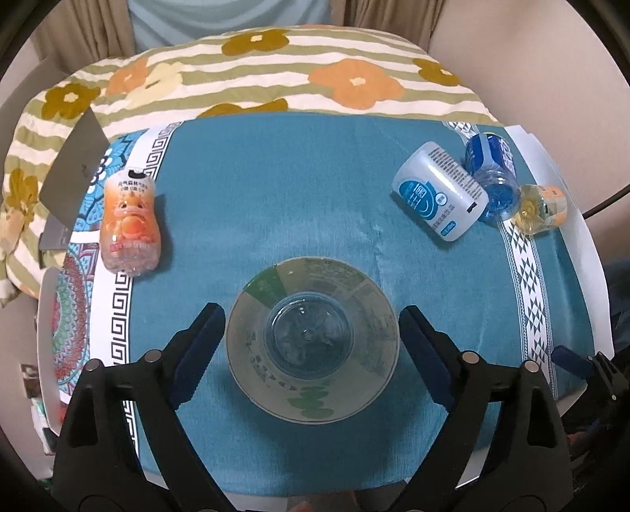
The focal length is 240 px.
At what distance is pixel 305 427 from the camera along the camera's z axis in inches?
5.85

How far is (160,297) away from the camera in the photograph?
183 millimetres

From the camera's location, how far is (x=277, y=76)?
1.965 ft

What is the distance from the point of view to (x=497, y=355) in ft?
0.557

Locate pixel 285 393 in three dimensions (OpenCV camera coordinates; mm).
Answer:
(-11, 64, 87)

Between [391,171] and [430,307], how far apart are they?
0.143m

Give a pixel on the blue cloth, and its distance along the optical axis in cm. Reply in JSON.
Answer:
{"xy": [275, 205], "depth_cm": 22.1}

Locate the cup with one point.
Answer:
[312, 340]

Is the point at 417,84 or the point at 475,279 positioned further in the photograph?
the point at 417,84

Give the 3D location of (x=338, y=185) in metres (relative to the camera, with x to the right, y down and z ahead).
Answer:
(0.025, -0.055, 0.233)

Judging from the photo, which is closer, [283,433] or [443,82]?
[283,433]

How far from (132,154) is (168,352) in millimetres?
306

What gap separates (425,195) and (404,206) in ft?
0.137

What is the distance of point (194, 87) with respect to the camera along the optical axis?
0.581 meters

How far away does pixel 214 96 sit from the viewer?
1.851 ft

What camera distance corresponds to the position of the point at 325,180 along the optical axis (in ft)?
0.769

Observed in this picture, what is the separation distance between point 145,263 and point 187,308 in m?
0.053

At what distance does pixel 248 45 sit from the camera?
667 millimetres

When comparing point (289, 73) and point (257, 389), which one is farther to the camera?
point (289, 73)
